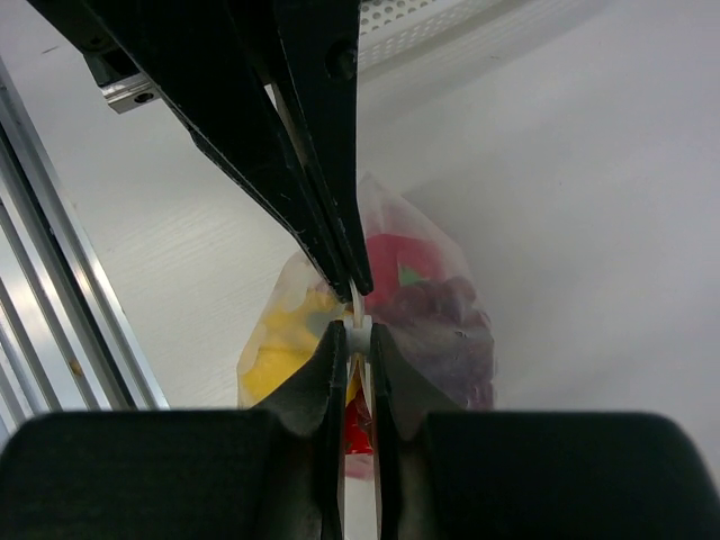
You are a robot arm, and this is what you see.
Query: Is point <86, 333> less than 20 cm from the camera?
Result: no
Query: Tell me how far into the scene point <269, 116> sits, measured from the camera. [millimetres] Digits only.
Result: 99
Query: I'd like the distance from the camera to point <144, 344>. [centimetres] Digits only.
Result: 38.0
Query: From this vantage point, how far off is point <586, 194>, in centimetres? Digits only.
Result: 38.5
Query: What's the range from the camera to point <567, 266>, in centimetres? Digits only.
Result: 38.2
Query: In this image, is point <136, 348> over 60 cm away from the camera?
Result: no
